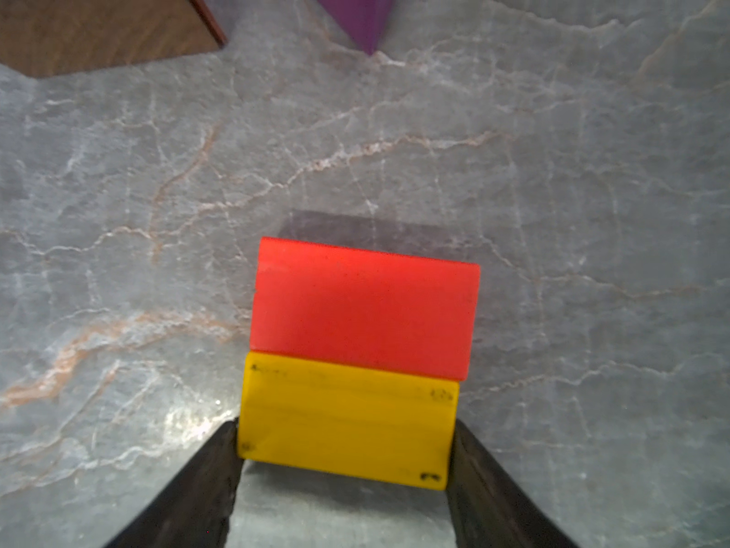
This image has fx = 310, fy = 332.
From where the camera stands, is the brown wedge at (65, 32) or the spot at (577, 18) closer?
brown wedge at (65, 32)

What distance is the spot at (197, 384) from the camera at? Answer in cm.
9.6

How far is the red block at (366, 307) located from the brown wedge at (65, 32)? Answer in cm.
10.8

